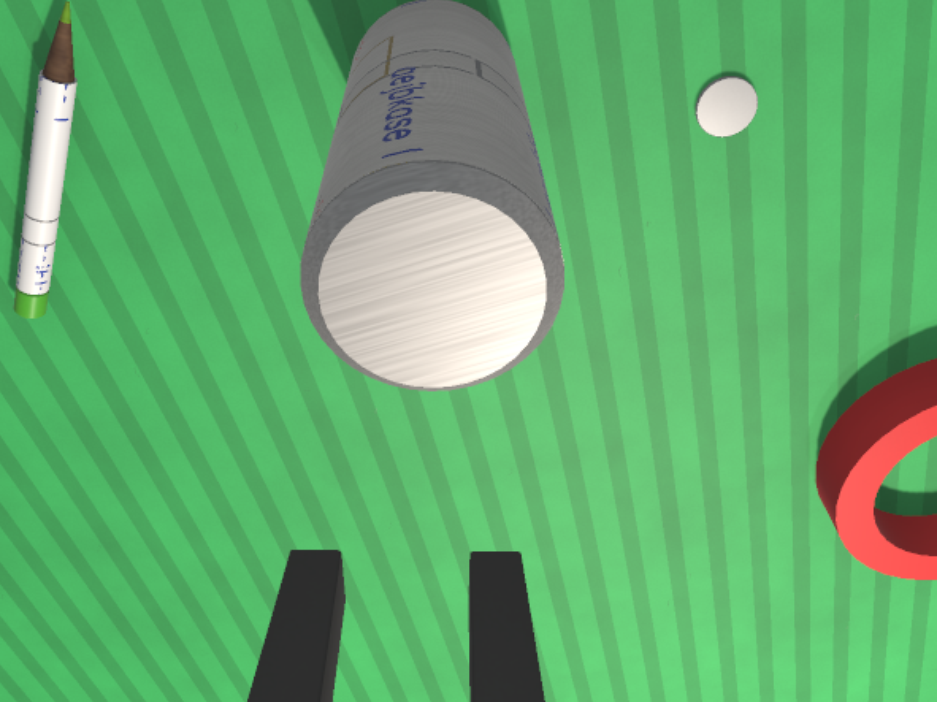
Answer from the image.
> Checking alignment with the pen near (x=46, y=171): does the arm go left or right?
left
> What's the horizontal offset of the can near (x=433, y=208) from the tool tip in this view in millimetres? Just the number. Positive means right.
+3
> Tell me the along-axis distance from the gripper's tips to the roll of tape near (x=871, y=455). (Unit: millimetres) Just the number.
172
